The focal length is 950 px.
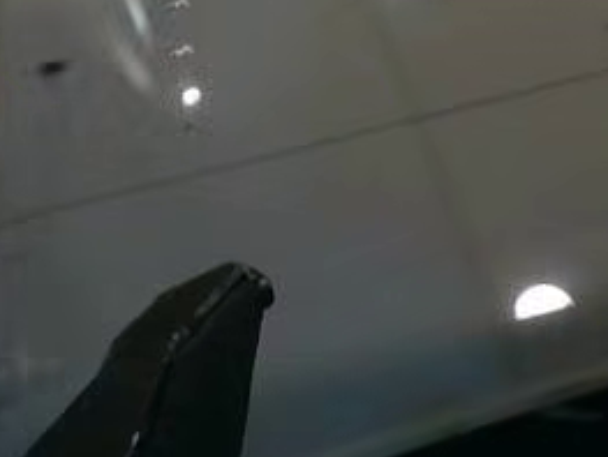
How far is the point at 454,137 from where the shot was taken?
1131 mm

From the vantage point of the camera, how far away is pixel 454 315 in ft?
3.173

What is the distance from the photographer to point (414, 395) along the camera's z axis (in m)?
0.919

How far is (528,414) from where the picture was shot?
878mm

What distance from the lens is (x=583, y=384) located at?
0.883 m

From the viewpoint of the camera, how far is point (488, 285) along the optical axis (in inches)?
38.61
